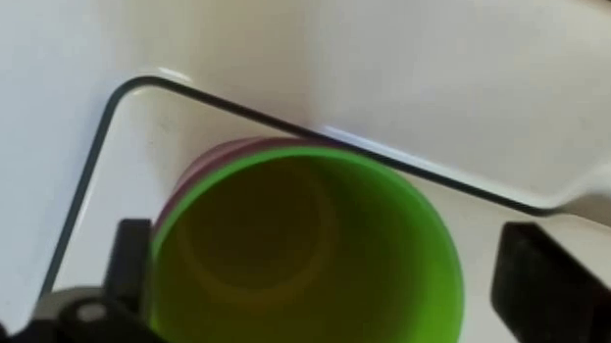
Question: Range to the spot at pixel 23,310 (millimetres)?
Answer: around 259 millimetres

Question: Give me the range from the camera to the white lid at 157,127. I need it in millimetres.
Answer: around 257 millimetres

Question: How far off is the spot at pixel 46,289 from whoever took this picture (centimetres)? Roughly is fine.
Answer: around 26 centimetres

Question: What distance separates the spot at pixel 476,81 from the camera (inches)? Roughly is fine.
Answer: around 11 inches

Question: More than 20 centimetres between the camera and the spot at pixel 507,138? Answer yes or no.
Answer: yes

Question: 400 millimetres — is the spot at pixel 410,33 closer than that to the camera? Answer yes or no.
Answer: yes

